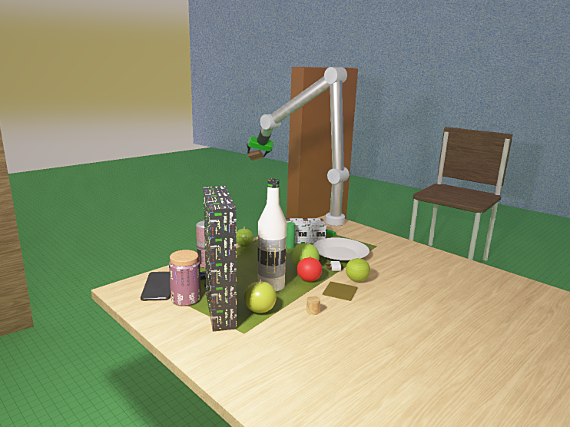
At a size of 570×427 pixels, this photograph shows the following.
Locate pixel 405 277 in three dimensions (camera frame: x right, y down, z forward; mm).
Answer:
(354, 188, 1327)

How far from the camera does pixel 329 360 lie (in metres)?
0.95

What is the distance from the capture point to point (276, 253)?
1.18 m

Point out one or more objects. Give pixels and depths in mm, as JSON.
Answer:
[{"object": "plate", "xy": [341, 249], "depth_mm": 1500}, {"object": "tile", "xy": [339, 291], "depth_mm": 1225}, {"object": "cylinder", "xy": [290, 235], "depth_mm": 1487}, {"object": "bottle", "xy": [272, 240], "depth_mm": 1170}]

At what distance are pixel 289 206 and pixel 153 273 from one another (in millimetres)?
1651

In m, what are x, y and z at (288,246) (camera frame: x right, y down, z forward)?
(0.011, 0.109, 1.500)

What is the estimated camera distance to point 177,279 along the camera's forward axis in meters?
1.10

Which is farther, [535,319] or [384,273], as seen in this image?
[384,273]

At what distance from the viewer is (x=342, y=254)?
4.785ft

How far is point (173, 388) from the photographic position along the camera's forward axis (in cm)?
177.8

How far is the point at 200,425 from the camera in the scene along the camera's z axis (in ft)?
5.27

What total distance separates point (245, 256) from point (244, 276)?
14.0cm

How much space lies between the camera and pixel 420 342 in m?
1.02

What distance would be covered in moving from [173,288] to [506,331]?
81.0cm

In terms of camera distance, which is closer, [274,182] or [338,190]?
[274,182]

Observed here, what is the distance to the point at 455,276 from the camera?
1.35 meters

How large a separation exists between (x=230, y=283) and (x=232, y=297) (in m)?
0.04

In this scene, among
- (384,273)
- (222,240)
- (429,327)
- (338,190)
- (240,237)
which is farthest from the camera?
(338,190)
